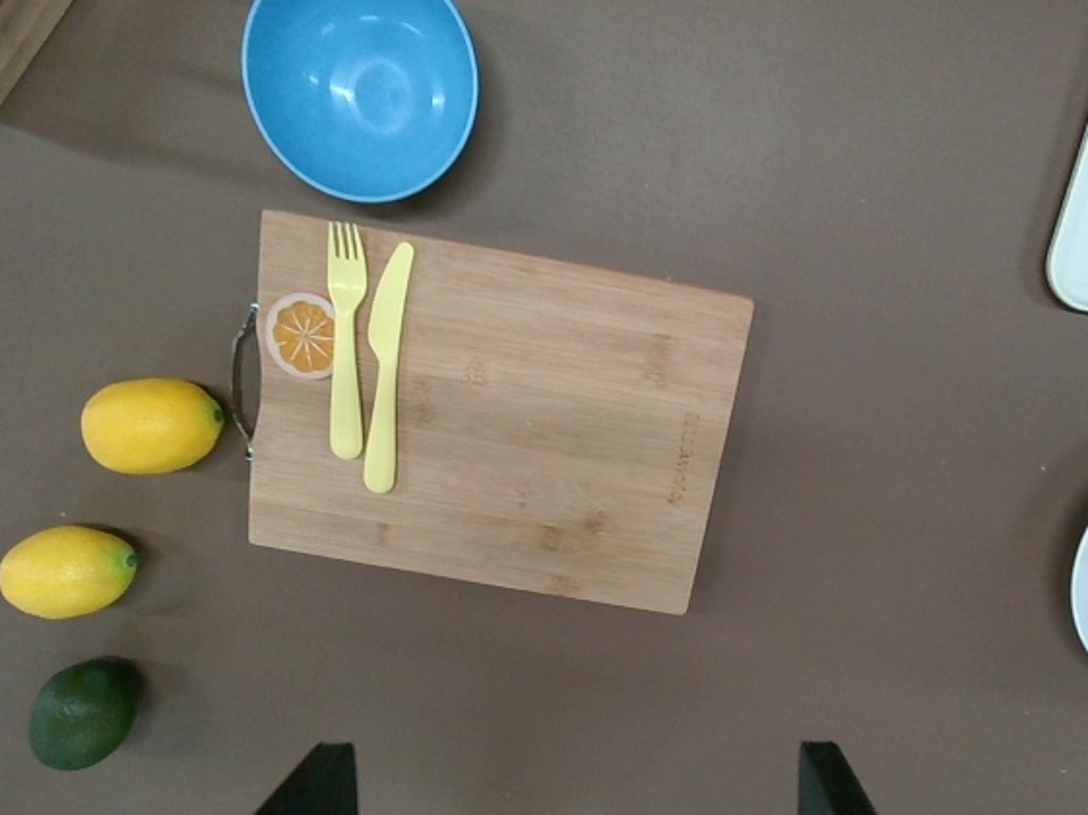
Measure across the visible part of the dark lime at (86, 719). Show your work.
Actual size ≈ 7.6 cm
Opposite edges: (86, 662), (86, 767)
Apparent size = 767 − 662 = 105 px
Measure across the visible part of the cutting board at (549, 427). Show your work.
Actual size ≈ 32.4 cm
Opposite edges: (260, 375), (720, 458)
Apparent size = √((720 − 260)² + (458 − 375)²) = 467 px
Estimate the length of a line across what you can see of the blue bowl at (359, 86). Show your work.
Actual size ≈ 13.2 cm
Opposite edges: (249, 100), (476, 100)
Apparent size = 476 − 249 = 227 px
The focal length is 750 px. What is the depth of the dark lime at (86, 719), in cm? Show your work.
Depth = focal length × actual size ÷ apparent size = 750 × 7.6 ÷ 105 = 54.3 cm
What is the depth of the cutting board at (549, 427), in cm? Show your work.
Depth = focal length × actual size ÷ apparent size = 750 × 32.4 ÷ 467 = 52.0 cm
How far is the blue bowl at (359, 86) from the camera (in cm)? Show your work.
Depth = focal length × actual size ÷ apparent size = 750 × 13.2 ÷ 227 = 43.6 cm
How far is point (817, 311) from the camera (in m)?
0.518
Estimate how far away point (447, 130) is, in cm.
46.7
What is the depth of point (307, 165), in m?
0.453
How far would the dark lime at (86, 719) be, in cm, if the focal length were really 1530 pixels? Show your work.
Depth = focal length × actual size ÷ apparent size = 1530 × 7.6 ÷ 105 = 110.7 cm
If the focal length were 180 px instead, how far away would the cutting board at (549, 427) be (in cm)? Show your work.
Depth = focal length × actual size ÷ apparent size = 180 × 32.4 ÷ 467 = 12.5 cm
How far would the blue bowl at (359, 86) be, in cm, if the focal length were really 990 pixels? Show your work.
Depth = focal length × actual size ÷ apparent size = 990 × 13.2 ÷ 227 = 57.6 cm
